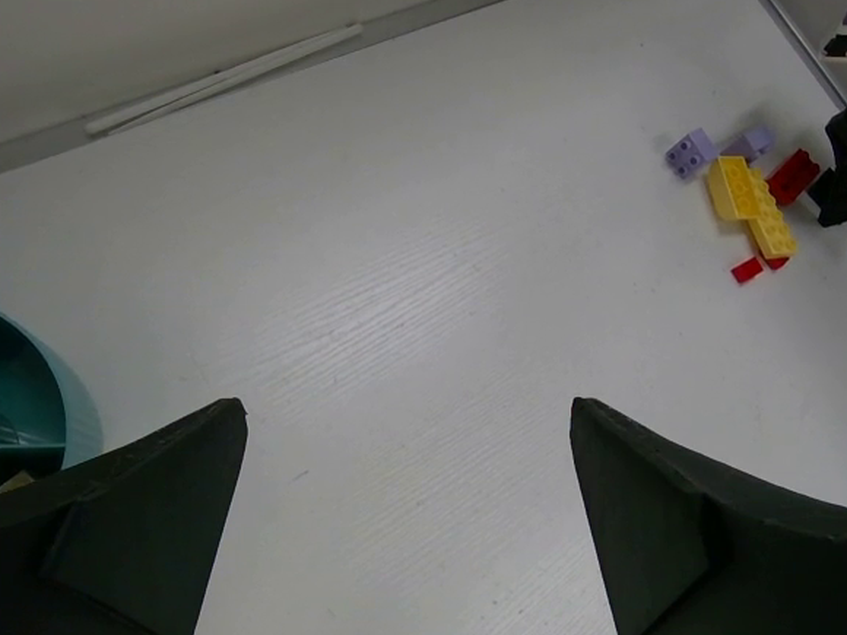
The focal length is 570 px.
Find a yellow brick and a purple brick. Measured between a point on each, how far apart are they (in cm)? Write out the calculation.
Yellow brick: at (732, 186), depth ≈ 52.2 cm
Purple brick: at (692, 151), depth ≈ 51.3 cm
Offset across the image ≈ 5.0 cm
Depth offset = 52.2 − 51.3 = 0.9 cm
Straight-line distance = √(offset across the image² + depth offset²) = √(5.0² + 0.9²) = 5.1 cm
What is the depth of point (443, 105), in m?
0.483
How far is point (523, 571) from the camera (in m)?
0.398
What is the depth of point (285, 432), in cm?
37.9
